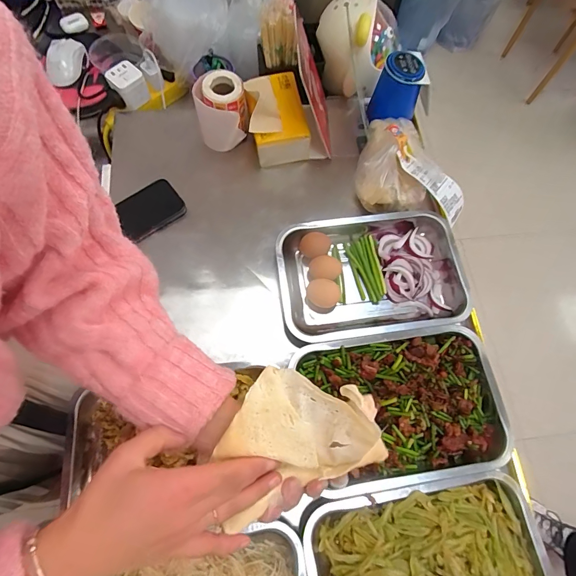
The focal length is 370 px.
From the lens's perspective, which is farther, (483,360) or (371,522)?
(483,360)

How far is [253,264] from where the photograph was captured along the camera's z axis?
0.630 m

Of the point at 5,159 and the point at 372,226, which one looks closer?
the point at 5,159

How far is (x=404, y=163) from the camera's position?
0.638m

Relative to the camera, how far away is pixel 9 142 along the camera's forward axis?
205 mm

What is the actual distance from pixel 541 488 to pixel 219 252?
4.395 ft

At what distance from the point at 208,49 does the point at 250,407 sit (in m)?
0.657

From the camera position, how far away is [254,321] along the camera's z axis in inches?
24.25

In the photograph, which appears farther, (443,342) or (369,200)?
(369,200)

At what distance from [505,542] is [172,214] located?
27.09 inches

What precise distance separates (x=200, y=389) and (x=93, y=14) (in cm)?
89.6

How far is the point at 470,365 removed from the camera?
564mm

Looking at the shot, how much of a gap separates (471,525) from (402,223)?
0.461m

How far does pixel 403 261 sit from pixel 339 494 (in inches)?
14.65

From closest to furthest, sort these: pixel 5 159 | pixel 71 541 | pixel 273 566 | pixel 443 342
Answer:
1. pixel 5 159
2. pixel 71 541
3. pixel 273 566
4. pixel 443 342

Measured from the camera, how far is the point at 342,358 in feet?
1.843

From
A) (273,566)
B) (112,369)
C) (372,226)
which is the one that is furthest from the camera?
(372,226)

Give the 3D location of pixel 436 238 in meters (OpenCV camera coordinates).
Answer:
(0.264, -0.088, 0.651)

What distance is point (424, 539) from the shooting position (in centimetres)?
46.1

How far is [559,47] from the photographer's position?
5.572 feet

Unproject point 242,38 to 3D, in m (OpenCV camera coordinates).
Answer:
(-0.084, -0.458, 0.672)

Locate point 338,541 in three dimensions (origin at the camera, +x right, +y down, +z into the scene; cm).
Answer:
(6.6, 33.1, 47.8)

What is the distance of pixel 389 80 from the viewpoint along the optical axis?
650 mm
